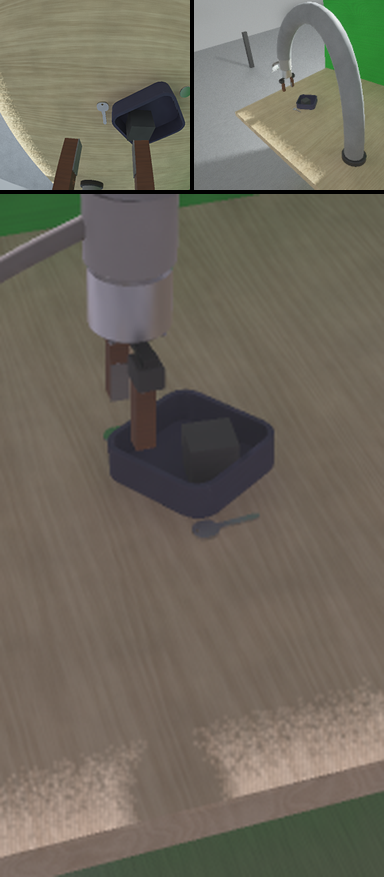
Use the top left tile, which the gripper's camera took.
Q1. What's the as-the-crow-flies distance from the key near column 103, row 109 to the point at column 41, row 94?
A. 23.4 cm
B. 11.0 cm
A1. B

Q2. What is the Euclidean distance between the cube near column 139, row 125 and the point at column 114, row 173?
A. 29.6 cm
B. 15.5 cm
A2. A

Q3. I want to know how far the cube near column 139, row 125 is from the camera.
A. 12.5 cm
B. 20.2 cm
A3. B

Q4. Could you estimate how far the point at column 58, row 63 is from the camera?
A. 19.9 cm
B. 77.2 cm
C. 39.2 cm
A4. A

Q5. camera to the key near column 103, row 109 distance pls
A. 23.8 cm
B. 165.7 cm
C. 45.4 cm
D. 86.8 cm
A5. A

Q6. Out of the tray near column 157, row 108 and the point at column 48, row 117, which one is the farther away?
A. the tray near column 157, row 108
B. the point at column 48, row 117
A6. B

